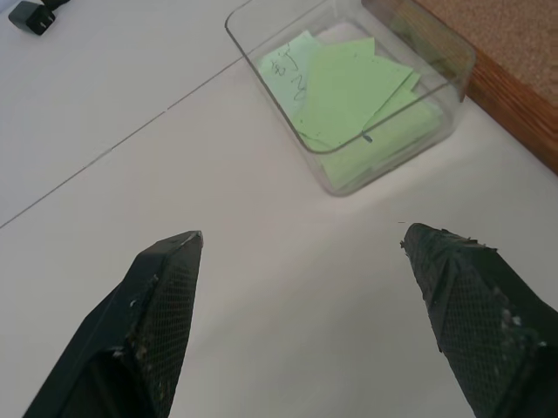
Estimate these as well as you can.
Prompt: Next: pixel <122, 169> or pixel <80, 334>, which is closer to the camera?
Response: Pixel <80, 334>.

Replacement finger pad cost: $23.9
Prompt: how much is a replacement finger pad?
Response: $23.9 per the note

Prompt: Report the depth value at pixel <220, 99>. [inches]
Response: 10.8 inches.

Prompt: Looking at this photo, is the green note at <349, 83> or pixel <451, 360> farther from where the picture was taken?
Response: The green note at <349, 83>.

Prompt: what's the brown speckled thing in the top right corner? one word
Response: corkboard

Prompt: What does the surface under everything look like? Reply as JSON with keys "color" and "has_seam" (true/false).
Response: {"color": "white", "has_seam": true}

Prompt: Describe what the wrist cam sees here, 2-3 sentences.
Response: A clear open container holding light green paper notes sits near the top of a plain white surface, beside a brown speckled panel with a wooden edge. A small black object is at the top left. Two dark textured gripper fingers reach in from the bottom corners, with nothing between them.

